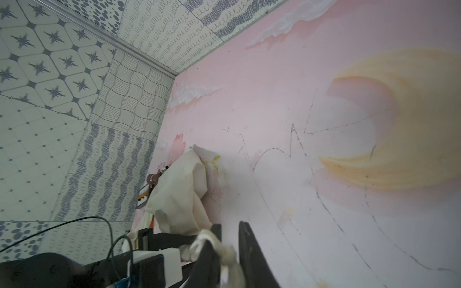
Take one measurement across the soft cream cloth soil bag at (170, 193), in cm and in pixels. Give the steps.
Actual size: about 11.6 cm
Edge pixels: (150, 196), (206, 189)
Size in the image = sqrt((206 - 150)^2 + (196 - 189)^2) = 56 px
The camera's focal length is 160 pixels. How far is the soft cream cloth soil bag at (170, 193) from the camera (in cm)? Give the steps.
Depth = focal length * actual size / size in the image = 160 * 11.6 / 56 = 33.1 cm
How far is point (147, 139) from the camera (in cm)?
78.2
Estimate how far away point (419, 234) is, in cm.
14.0
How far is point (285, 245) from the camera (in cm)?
21.8
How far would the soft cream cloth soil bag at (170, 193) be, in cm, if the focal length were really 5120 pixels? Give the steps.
Depth = focal length * actual size / size in the image = 5120 * 11.6 / 56 = 1060.6 cm
